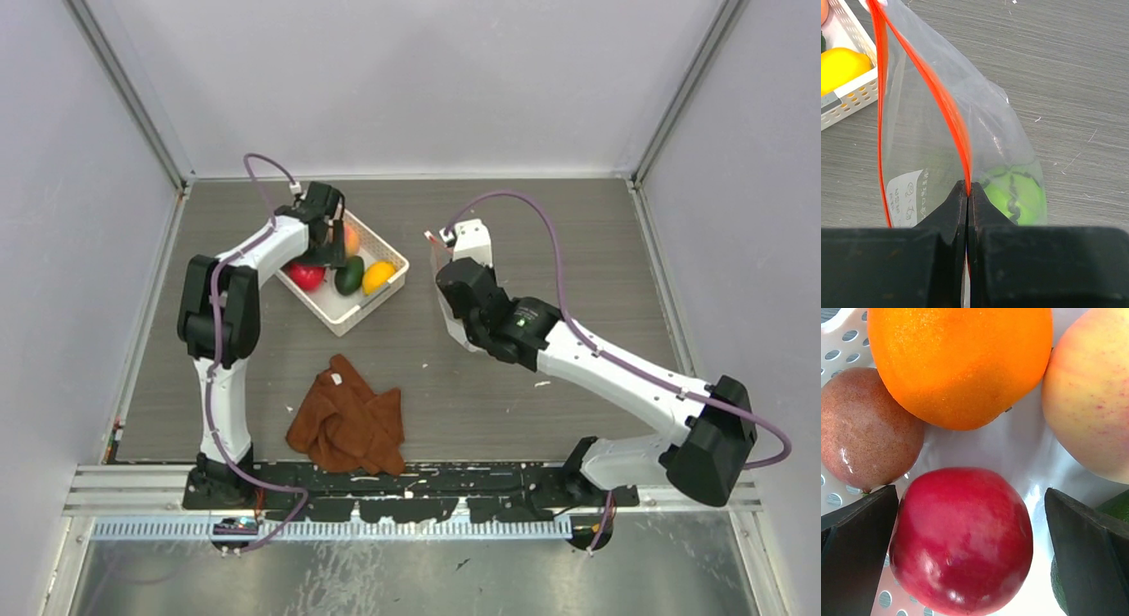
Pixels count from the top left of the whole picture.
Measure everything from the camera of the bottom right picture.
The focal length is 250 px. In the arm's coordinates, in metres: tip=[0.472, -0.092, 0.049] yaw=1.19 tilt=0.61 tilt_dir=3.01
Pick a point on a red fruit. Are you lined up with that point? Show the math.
Red fruit: pixel (961, 532)
Where the gripper would land, going straight down: (971, 491)
Error right in the image ≈ 0.005 m (as if seen from straight overhead; perspective puts the point's pixel left of the landing spot)
Error up in the image ≈ 0.002 m
Image right, in the arm's axes = (cos(yaw), sin(yaw)) = (cos(1.19), sin(1.19)) = (0.372, 0.928)
Image up, in the arm's axes = (-sin(yaw), cos(yaw)) = (-0.928, 0.372)
Move = error right × image right + error up × image up = 0.005 × (0.372, 0.928) + 0.002 × (-0.928, 0.372) = (0.000, 0.005) m
Goal = tip + move = (0.472, -0.092) + (0.000, 0.005) = (0.472, -0.087) m
Length of the move = √(0.000² + 0.005²) = 0.005 m
Lined up (within 0.02 m)? 0.005 < 0.02, so yes
